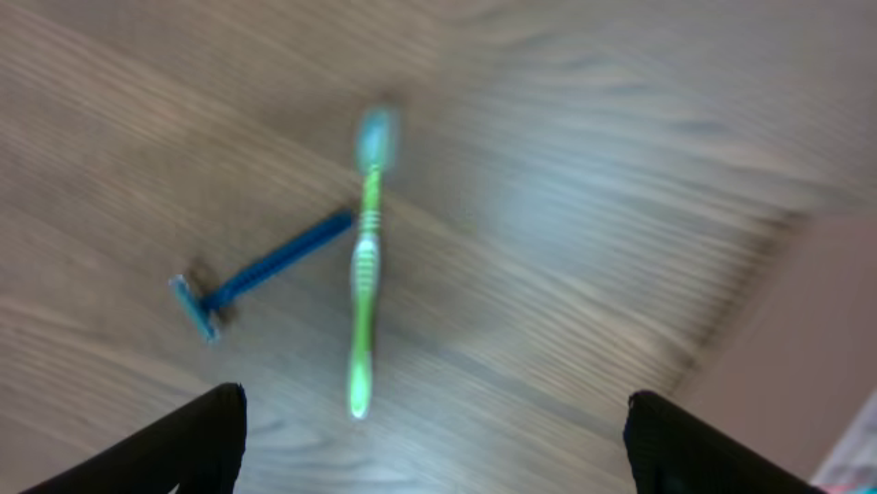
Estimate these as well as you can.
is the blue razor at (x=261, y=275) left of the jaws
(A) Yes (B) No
(A) Yes

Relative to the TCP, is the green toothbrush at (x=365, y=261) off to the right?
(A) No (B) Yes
(A) No

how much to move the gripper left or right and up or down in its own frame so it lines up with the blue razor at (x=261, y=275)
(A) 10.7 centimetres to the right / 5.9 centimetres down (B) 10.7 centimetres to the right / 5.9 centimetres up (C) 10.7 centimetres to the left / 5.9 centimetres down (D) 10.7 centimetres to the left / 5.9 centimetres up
(C) 10.7 centimetres to the left / 5.9 centimetres down

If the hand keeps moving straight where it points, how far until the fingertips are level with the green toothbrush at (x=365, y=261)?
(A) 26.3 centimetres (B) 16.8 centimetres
(B) 16.8 centimetres

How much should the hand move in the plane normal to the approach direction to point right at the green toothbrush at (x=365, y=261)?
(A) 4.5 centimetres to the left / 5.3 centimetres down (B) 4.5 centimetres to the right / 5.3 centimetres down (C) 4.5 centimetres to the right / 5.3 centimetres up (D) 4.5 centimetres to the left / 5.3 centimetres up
(A) 4.5 centimetres to the left / 5.3 centimetres down

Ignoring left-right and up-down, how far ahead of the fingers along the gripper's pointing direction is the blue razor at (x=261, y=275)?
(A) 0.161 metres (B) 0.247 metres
(A) 0.161 metres

